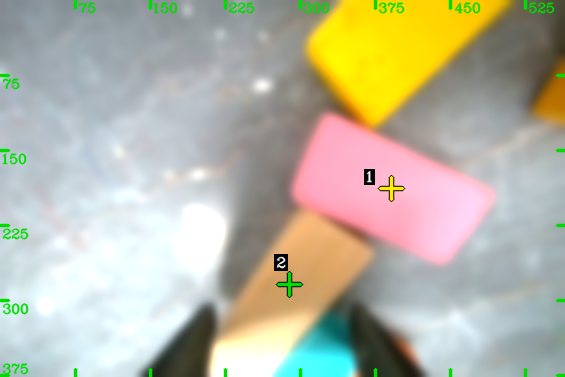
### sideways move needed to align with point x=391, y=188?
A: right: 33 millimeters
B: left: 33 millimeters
A

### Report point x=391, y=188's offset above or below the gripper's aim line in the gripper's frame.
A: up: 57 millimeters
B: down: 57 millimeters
A

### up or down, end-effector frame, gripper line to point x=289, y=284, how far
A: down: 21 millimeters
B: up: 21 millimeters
B

